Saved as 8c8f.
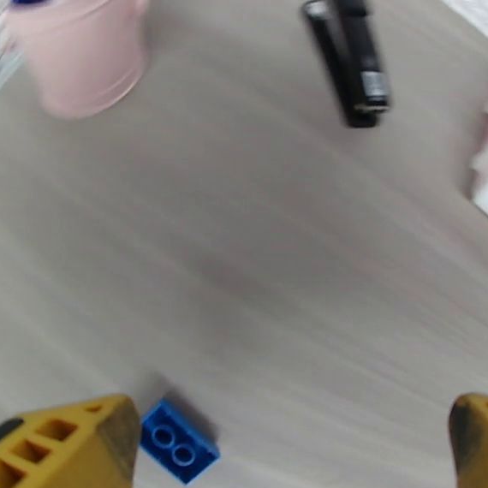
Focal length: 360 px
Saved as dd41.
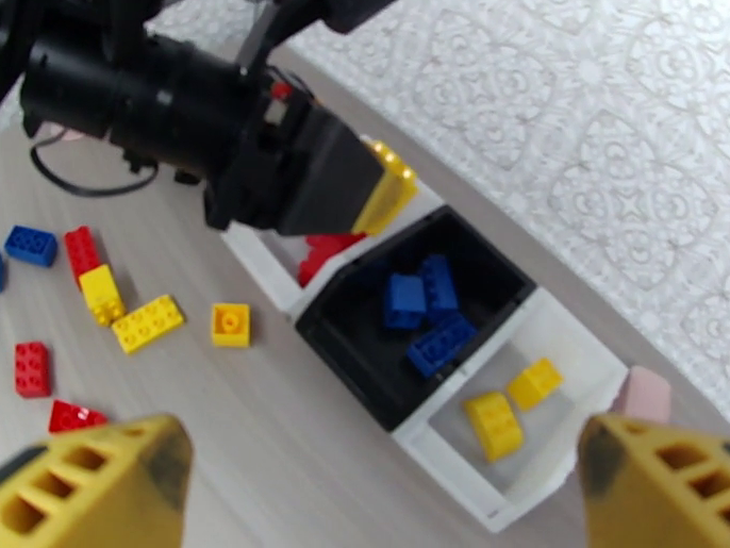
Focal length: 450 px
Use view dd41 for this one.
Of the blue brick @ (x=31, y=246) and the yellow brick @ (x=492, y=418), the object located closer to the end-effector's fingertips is the yellow brick.
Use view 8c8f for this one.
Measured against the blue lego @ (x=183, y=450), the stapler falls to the right in the image.
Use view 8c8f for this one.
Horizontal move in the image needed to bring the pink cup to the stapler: right.
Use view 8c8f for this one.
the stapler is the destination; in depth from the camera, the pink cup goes farther
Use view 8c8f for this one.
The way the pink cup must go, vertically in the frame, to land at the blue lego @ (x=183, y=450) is down.
